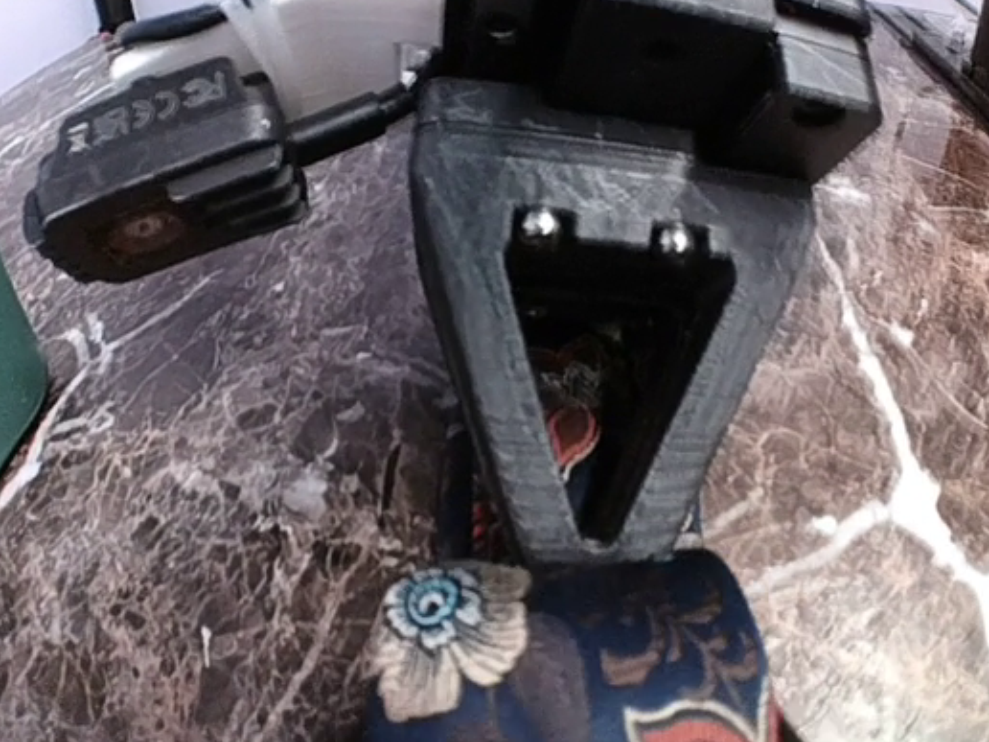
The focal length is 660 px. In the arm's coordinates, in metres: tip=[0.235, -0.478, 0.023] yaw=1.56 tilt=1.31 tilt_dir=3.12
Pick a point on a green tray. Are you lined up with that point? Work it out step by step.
Green tray: pixel (0, 367)
Going straight down, the gripper lands at: (568, 685)
Gap right in the picture: about -0.143 m
Gap up in the picture: about 0.051 m
Picture right, in the arm's axes = (cos(yaw), sin(yaw)) = (cos(1.56), sin(1.56)) = (0.011, 1.000)
Picture up, in the arm's axes = (-sin(yaw), cos(yaw)) = (-1.000, 0.011)
Move = gap right * picture right + gap up * picture up = -0.143 * (0.011, 1.000) + 0.051 * (-1.000, 0.011) = (-0.053, -0.142) m
New position = tip + move = (0.235, -0.478) + (-0.053, -0.142) = (0.182, -0.620) m
Length of the move = sqrt((-0.053)^2 + (-0.142)^2) = 0.152 m
Lined up (within 0.02 m)? 0.152 >= 0.02, so no
